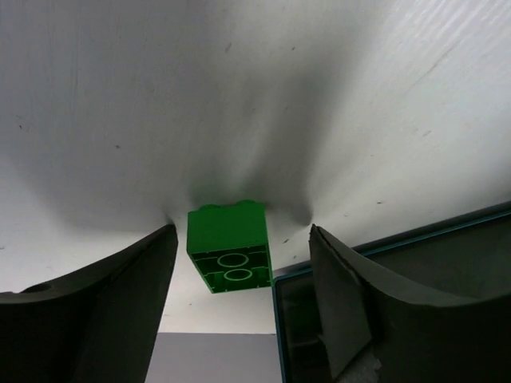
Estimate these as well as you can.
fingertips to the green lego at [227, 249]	1.2 in
